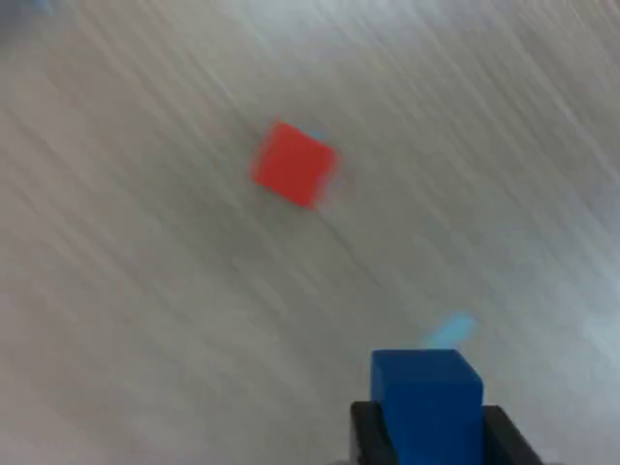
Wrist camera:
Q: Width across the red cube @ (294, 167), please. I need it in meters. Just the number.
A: 0.027
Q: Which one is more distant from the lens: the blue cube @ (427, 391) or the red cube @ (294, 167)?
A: red cube
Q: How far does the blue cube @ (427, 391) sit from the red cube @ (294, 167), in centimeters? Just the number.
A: 10.9
